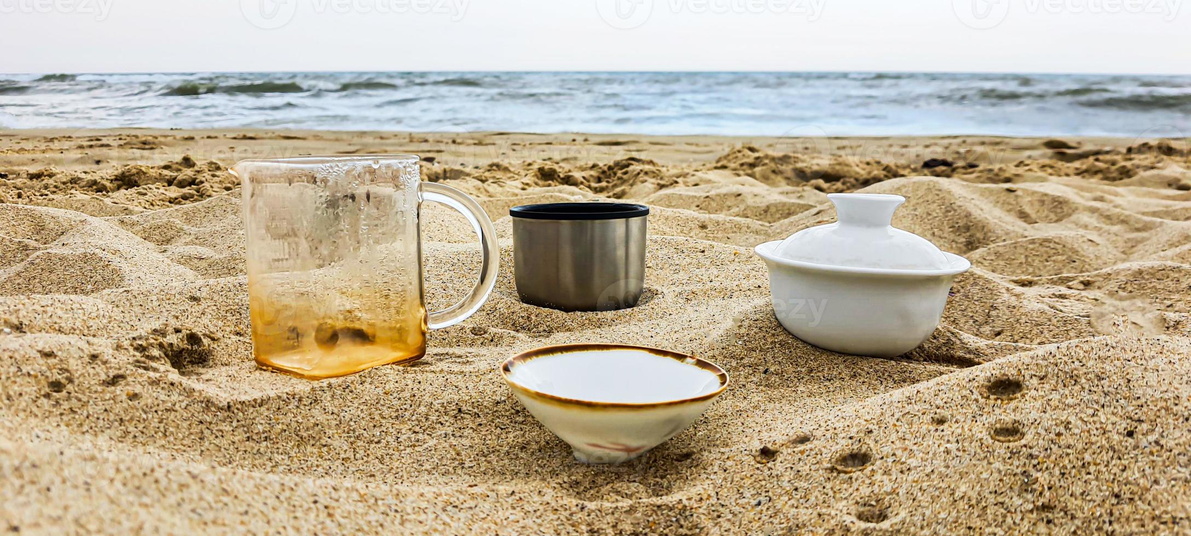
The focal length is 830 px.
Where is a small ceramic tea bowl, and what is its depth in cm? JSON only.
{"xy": [612, 394], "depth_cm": 34.7}
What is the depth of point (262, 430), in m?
0.323
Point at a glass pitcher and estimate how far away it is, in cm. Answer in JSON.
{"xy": [346, 262], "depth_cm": 36.6}
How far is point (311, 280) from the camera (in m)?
0.362
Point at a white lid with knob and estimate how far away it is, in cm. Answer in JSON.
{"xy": [863, 238], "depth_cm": 40.1}
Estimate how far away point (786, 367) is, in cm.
41.6
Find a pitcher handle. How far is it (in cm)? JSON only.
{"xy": [485, 246], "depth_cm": 41.2}
